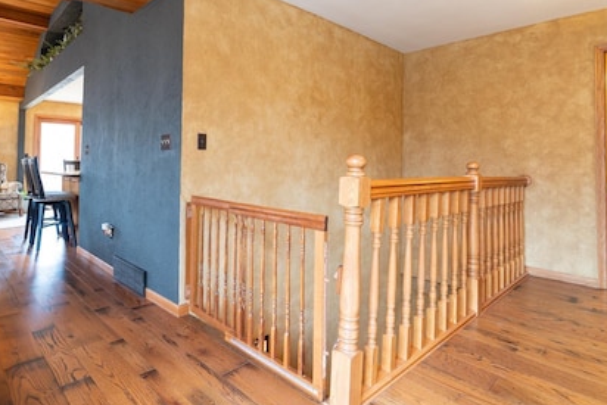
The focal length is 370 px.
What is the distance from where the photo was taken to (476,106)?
4053mm

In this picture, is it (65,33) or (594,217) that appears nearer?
(594,217)

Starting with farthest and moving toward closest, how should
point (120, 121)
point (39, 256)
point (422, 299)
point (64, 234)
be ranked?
1. point (64, 234)
2. point (39, 256)
3. point (120, 121)
4. point (422, 299)

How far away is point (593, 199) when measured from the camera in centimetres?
353

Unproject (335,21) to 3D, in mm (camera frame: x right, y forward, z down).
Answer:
(302, 3529, -1811)

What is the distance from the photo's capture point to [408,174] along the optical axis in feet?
15.2

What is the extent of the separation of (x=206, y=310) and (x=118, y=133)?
1822mm

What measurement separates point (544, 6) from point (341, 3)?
5.68 feet

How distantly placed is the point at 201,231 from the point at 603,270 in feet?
11.2

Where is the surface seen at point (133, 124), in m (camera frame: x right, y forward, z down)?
(-1.44, 2.91, -0.66)

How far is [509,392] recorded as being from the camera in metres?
1.92

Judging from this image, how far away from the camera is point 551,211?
3.73 meters

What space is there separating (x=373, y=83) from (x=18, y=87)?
716cm

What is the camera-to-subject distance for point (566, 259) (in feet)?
12.1

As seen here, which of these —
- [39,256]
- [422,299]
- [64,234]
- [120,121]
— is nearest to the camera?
[422,299]

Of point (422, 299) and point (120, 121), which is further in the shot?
point (120, 121)

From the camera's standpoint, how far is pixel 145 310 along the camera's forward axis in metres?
2.57

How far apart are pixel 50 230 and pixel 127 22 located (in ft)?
12.0

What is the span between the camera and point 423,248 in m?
2.20

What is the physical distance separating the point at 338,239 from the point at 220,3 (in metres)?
2.42

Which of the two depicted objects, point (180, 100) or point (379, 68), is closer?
point (180, 100)

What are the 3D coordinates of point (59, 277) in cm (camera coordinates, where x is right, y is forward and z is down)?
(-215, 311, 65)

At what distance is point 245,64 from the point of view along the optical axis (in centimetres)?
273
